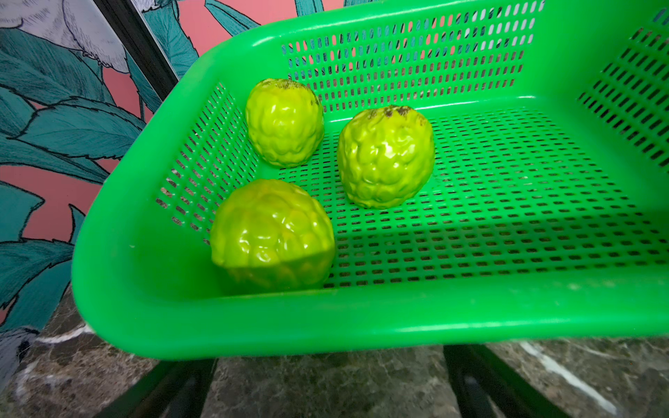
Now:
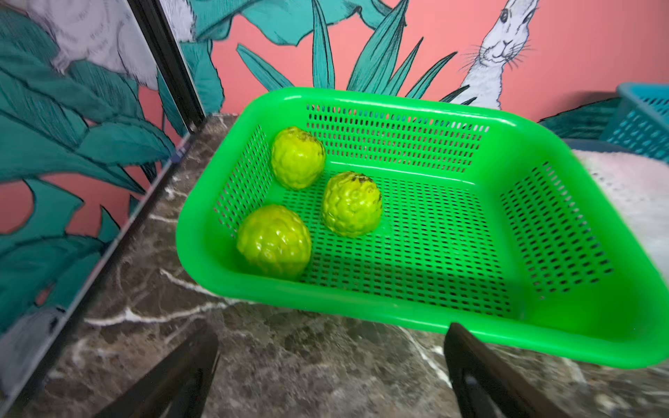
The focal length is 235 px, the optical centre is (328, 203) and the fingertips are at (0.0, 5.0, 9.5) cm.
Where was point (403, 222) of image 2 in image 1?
[453, 167]
